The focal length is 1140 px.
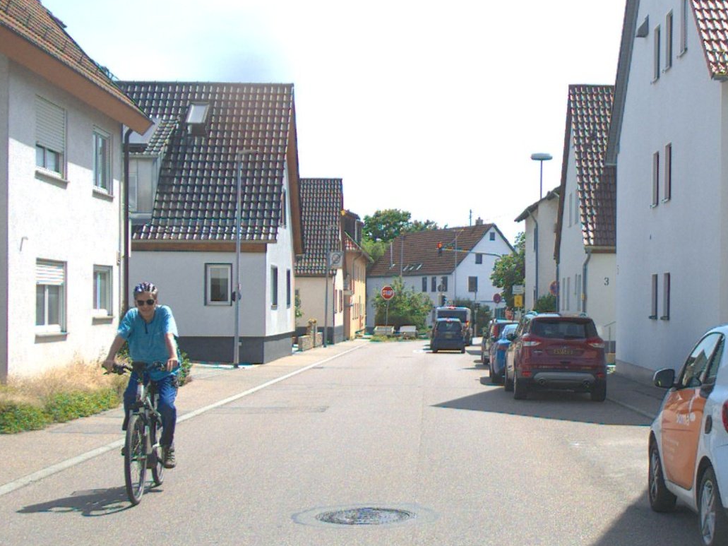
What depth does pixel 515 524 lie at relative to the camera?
849 centimetres

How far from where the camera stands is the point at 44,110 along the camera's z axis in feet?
68.5

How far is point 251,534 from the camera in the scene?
8.21 metres

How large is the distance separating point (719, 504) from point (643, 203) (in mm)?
21583

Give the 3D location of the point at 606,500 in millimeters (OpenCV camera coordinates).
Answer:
(2080, 1854, 9587)

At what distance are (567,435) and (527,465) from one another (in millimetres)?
3557

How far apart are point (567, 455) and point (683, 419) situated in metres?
4.76

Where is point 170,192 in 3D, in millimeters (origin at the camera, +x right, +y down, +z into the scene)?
(-6563, -2598, 39747)

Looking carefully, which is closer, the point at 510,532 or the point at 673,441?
the point at 510,532

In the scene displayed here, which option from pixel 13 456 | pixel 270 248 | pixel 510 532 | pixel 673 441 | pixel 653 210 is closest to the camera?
pixel 510 532

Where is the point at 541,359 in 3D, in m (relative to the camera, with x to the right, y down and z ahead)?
(3.42, 1.60, 21.81)

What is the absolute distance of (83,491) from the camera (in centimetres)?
1060

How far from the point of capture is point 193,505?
31.2 ft

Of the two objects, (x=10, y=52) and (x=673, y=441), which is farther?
(x=10, y=52)

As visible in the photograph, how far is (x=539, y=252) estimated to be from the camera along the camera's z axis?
54.8m

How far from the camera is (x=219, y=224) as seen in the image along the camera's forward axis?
127ft

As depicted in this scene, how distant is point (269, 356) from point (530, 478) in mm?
29115

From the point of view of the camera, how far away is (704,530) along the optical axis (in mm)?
7765

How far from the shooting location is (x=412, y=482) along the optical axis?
34.7 feet

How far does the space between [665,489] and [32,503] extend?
209 inches

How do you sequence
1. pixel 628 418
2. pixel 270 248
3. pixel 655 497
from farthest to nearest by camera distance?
1. pixel 270 248
2. pixel 628 418
3. pixel 655 497

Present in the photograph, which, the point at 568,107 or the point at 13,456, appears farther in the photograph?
the point at 568,107

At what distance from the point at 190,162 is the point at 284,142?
11.0 feet
